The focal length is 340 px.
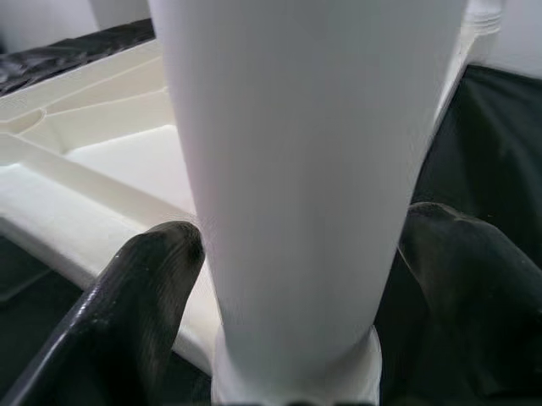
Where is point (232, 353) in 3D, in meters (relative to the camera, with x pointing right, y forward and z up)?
(-0.010, 0.083, -0.038)

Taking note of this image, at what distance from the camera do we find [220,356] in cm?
9.0

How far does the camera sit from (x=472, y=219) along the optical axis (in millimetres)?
75

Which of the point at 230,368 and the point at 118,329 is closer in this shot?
the point at 118,329

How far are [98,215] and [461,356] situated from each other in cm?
15.7

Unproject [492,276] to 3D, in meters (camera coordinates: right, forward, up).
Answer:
(0.041, 0.063, -0.014)

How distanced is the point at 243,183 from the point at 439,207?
57 millimetres

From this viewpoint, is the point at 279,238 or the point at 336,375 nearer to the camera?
the point at 279,238

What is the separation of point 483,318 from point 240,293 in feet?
0.151

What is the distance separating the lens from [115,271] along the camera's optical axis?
0.065 m

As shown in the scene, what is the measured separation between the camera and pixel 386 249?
64 mm

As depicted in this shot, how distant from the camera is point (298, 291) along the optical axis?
0.062m

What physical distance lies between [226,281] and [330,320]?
0.022m

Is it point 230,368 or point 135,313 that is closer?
point 135,313

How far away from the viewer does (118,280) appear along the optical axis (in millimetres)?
62

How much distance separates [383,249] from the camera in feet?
0.205

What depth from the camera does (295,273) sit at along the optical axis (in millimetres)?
60

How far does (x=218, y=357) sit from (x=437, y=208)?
0.069 m

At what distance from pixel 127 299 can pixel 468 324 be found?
0.064m

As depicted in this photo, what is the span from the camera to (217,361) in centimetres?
9.1

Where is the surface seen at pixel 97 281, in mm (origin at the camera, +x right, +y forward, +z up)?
(-33, 65, -16)
